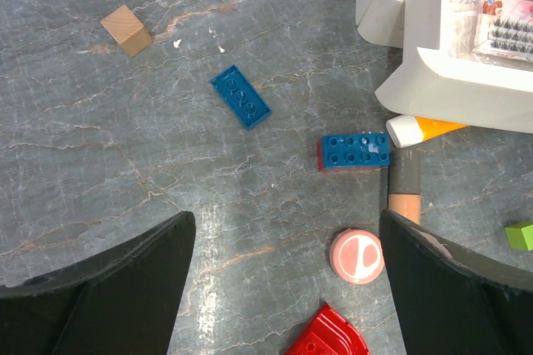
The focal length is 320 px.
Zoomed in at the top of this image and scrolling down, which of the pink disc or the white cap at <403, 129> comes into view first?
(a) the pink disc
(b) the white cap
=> (b) the white cap
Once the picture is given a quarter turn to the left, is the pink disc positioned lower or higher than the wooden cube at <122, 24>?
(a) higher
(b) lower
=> (a) higher
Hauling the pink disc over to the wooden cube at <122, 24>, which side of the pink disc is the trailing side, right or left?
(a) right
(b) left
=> (a) right
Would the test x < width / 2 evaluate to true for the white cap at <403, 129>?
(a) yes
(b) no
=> (b) no
